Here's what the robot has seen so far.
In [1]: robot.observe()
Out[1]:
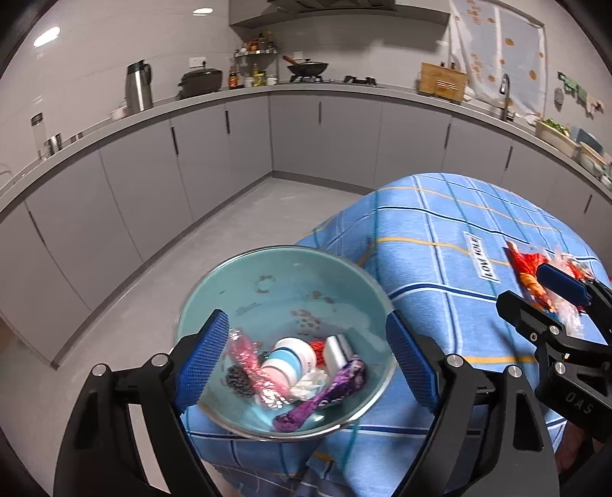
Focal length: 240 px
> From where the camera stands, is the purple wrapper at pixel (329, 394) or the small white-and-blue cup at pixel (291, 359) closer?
the purple wrapper
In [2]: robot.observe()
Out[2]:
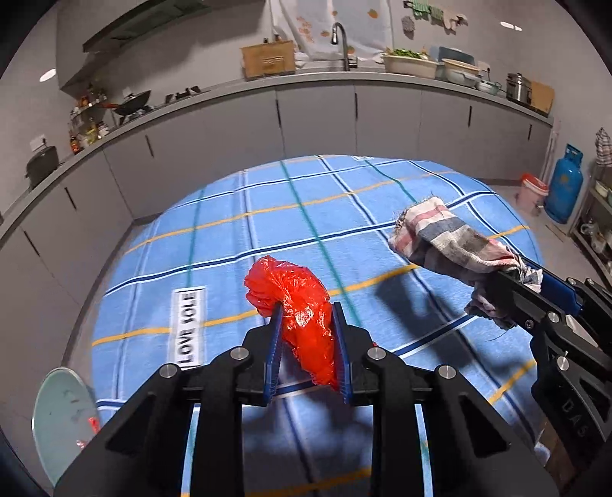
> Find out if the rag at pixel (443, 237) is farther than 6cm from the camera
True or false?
true
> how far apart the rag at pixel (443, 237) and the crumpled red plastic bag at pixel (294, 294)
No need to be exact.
~9cm
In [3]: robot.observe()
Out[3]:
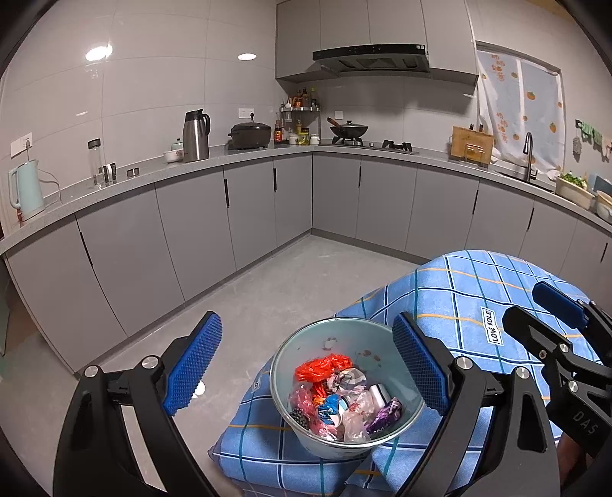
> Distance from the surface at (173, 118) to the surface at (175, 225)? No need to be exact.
~87cm
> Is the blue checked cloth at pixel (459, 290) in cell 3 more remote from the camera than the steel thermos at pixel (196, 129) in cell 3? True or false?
false
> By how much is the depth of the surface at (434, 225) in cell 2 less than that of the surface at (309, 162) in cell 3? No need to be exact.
159cm
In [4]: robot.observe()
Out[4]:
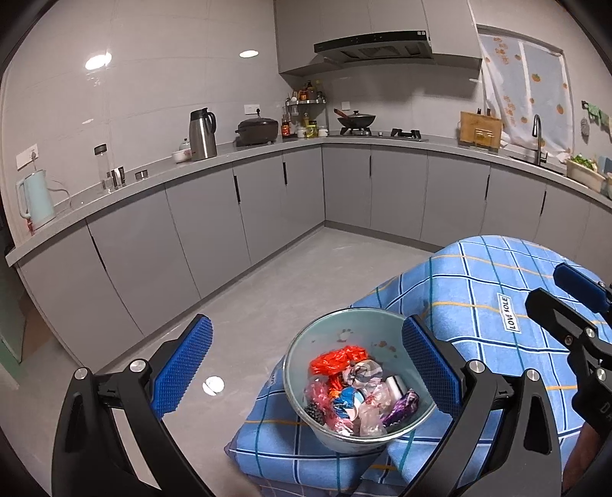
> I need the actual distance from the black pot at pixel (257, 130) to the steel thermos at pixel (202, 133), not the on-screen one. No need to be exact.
~59cm
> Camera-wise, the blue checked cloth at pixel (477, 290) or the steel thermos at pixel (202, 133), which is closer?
the blue checked cloth
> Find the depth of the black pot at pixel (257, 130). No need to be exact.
~145cm
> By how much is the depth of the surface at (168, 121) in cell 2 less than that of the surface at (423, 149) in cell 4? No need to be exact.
21cm
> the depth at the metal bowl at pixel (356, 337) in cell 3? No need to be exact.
~38cm
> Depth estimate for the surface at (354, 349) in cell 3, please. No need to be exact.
~40cm
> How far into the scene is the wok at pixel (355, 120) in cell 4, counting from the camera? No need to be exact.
~160cm
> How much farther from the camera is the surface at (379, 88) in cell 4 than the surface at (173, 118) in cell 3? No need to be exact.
42cm
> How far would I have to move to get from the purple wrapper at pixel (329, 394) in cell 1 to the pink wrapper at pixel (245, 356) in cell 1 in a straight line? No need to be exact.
~12cm
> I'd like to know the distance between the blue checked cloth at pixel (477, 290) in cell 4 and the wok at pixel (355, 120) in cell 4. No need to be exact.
~166cm
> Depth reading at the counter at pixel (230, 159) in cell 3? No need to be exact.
~111cm
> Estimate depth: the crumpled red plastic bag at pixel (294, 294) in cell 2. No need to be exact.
~12cm
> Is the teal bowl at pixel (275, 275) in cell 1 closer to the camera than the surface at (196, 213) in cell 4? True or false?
true
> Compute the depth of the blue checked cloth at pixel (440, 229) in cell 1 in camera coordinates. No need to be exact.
~29cm
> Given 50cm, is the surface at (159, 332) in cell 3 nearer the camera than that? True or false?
false
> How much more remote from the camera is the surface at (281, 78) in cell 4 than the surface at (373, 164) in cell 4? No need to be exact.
~28cm
